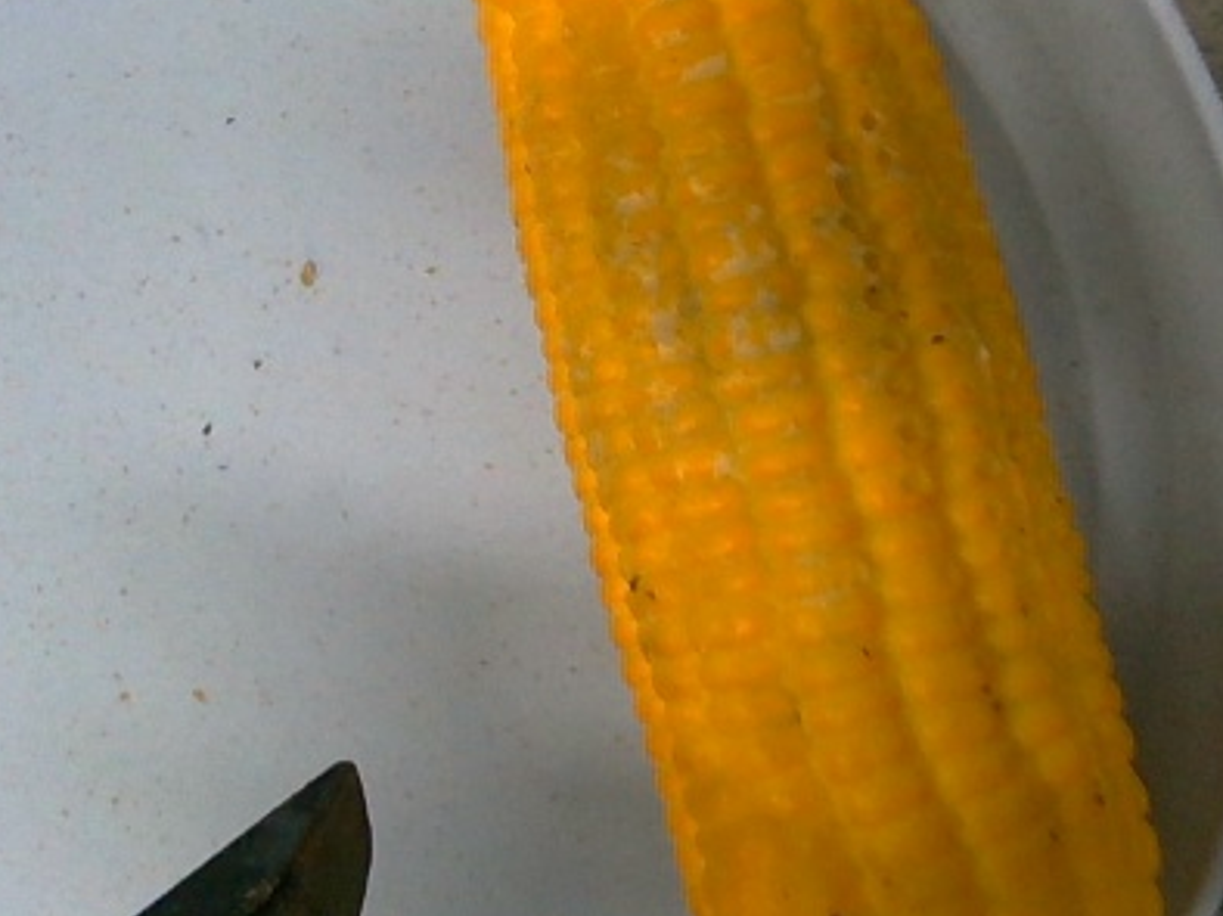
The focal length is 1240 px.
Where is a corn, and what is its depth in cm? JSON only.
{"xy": [830, 520], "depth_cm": 10.8}
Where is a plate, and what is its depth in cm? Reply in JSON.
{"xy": [169, 501], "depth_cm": 15.3}
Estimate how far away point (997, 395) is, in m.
0.12
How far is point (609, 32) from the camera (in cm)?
11.3
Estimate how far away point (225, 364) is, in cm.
15.4
